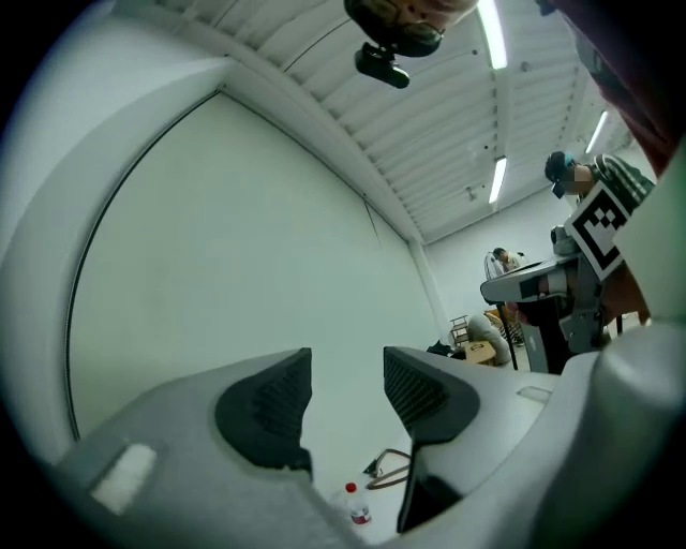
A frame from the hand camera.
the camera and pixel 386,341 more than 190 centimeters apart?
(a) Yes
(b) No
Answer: b
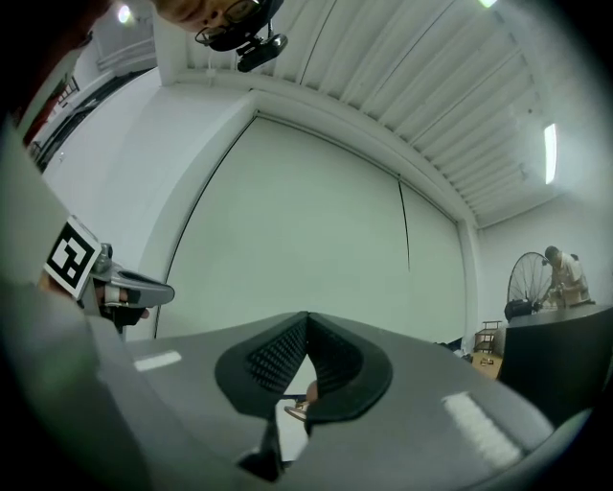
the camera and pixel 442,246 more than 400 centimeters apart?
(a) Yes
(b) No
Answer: b
